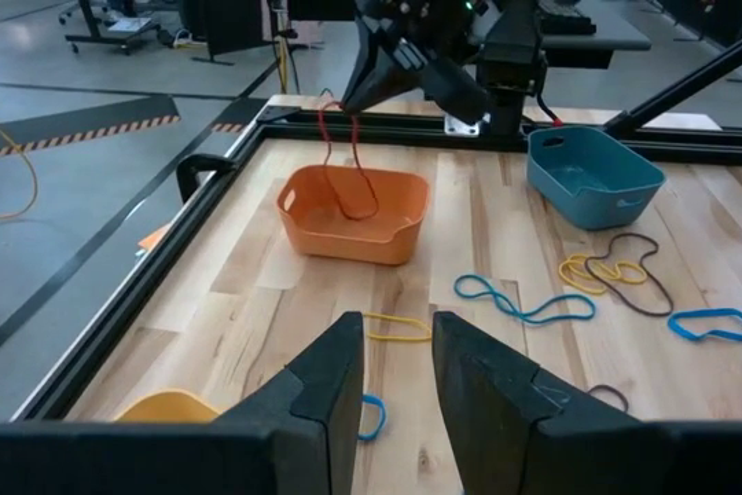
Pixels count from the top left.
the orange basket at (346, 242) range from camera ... 452 mm
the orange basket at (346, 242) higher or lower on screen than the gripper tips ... Higher
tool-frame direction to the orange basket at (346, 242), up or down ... Down
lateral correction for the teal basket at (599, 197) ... Right
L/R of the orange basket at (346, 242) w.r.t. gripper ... Left
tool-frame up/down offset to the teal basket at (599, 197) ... Down by 51 mm
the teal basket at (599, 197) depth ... 472 mm
